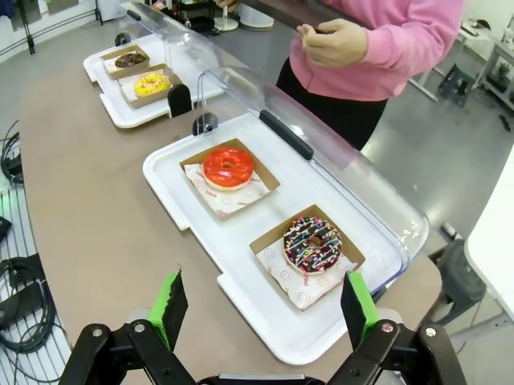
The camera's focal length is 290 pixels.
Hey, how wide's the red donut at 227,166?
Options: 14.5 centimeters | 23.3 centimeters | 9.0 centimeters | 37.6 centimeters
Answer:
9.0 centimeters
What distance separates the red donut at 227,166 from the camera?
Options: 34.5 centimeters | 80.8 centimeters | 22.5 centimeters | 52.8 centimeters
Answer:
52.8 centimeters
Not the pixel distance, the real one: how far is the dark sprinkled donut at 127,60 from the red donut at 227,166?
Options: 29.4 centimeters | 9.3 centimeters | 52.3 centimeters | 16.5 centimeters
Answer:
52.3 centimeters
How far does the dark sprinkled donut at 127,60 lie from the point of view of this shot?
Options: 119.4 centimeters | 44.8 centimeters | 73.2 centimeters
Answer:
73.2 centimeters
